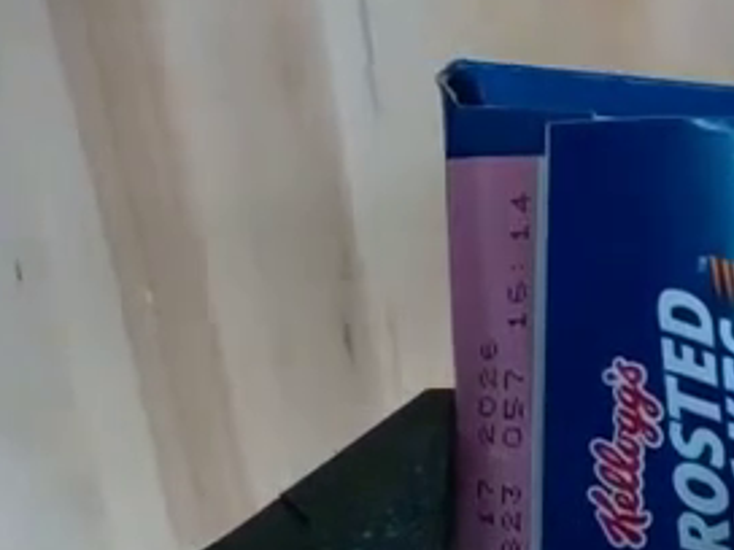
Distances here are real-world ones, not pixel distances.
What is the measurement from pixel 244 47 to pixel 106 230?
0.066 metres

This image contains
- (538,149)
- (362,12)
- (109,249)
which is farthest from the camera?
(109,249)

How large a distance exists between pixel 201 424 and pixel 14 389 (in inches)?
2.18

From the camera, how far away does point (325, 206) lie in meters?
0.259

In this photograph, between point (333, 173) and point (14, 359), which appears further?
point (14, 359)

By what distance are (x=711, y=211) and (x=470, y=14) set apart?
176mm

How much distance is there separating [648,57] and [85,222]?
0.547 ft

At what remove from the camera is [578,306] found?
0.085m

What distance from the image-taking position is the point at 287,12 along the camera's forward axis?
254mm

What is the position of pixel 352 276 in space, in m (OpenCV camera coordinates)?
(-0.003, 0.000, 0.260)

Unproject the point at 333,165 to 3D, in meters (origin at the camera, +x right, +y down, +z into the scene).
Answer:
(-0.008, -0.031, 0.257)

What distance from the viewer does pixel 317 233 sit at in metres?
0.260

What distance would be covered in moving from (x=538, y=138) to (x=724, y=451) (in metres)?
0.036

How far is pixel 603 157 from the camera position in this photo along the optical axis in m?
0.084

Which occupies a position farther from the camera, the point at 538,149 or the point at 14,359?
the point at 14,359

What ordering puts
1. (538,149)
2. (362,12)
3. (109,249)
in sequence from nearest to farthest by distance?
(538,149) < (362,12) < (109,249)

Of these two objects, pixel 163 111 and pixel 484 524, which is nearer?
pixel 484 524

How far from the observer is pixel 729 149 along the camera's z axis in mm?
81

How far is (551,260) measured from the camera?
86 millimetres

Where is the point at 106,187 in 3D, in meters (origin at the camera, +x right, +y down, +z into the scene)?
(-0.072, -0.025, 0.270)

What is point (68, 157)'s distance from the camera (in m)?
0.271

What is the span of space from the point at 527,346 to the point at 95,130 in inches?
8.20

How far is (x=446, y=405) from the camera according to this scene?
0.324ft
